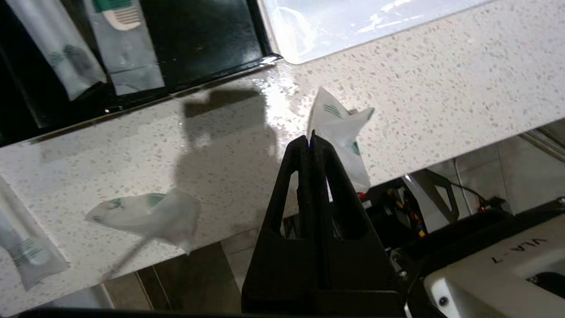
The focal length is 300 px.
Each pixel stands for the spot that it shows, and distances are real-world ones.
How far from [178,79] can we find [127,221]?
125mm

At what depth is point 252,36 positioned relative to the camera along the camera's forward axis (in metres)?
0.262

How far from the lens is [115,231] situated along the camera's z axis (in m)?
0.272

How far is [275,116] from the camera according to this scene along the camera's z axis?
27.4 cm

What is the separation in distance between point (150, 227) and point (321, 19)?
23.3 centimetres

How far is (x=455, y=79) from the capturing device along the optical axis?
0.291 meters

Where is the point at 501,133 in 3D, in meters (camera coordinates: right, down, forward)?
(0.220, -0.026, 0.299)

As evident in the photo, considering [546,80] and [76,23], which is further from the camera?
[546,80]

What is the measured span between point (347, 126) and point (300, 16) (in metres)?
0.107

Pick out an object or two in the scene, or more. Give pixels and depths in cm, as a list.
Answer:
- crumpled white packet [341, 125]: 27.0 cm

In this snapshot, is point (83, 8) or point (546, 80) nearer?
point (83, 8)

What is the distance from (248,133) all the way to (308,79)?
0.241ft

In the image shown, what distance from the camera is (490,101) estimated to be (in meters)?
0.297

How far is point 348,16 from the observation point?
0.898 ft

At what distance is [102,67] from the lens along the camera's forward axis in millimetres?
254

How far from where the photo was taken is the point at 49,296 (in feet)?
0.894

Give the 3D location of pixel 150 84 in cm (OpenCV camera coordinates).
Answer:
(-11.1, -6.3, 25.3)
